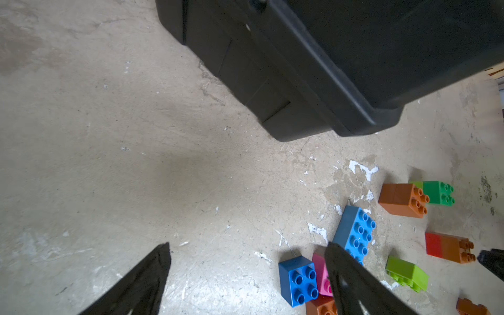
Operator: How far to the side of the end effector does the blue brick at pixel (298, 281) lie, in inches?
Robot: right: 1.9 in
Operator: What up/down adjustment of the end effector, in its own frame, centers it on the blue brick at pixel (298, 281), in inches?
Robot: down: 3.7 in
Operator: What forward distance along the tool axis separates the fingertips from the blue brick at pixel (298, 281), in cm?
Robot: 3.9 cm
